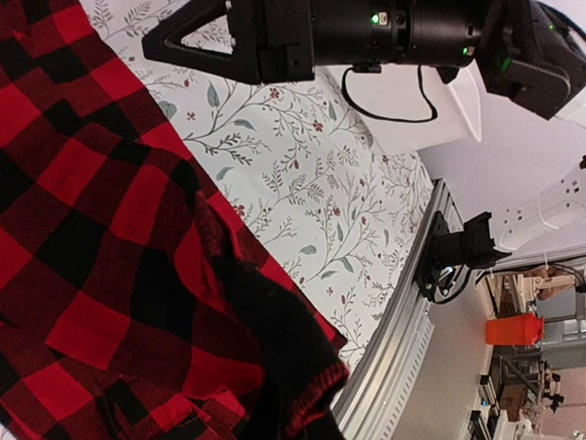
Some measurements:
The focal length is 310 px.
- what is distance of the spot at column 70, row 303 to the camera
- around 0.153 metres
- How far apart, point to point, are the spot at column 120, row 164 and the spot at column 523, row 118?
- around 0.676 metres
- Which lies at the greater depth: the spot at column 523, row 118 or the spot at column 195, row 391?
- the spot at column 523, row 118
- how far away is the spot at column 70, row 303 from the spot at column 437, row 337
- around 0.568 metres
